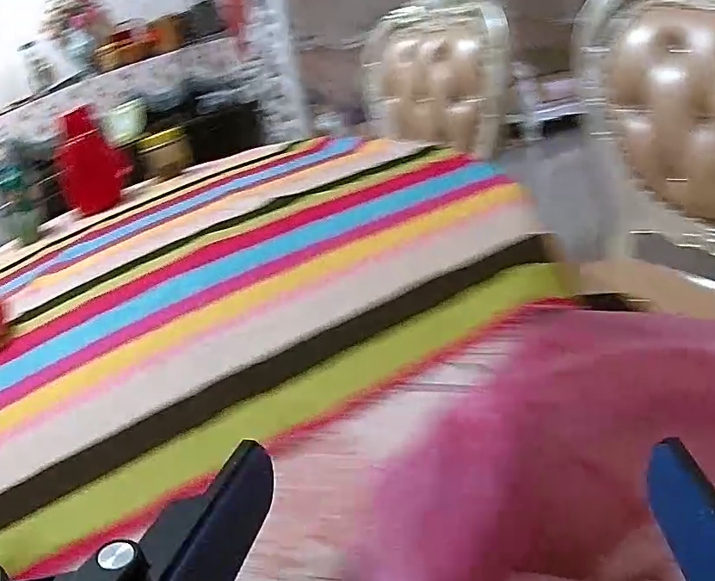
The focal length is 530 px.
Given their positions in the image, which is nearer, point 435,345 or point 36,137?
point 435,345

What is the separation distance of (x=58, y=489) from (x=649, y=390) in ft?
1.12

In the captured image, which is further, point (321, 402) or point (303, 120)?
point (303, 120)

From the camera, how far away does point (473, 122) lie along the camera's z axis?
127.2cm

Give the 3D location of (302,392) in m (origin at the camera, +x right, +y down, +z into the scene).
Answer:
(-0.033, 0.058, 0.303)

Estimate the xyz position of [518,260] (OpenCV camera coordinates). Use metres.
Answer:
(0.122, -0.024, 0.392)

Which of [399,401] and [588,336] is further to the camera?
[399,401]

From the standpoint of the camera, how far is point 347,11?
139.48 inches

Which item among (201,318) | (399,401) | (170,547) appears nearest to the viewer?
(170,547)

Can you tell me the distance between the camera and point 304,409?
11.40 inches

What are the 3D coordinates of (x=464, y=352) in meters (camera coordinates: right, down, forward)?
(0.061, 0.036, 0.301)

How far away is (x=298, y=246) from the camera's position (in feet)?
1.76

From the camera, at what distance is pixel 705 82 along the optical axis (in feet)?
2.21

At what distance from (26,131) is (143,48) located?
800mm

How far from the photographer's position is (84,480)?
272mm

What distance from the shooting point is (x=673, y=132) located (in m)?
0.75

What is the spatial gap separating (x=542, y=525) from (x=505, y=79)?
1179 mm

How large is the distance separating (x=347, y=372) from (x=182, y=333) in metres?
0.17

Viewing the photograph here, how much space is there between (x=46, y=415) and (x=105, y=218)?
2.311 ft

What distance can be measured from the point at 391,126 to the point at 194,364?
1282mm

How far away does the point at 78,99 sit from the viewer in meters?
2.43

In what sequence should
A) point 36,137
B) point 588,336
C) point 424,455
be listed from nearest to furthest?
point 424,455 < point 588,336 < point 36,137

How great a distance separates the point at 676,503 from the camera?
0.288 ft
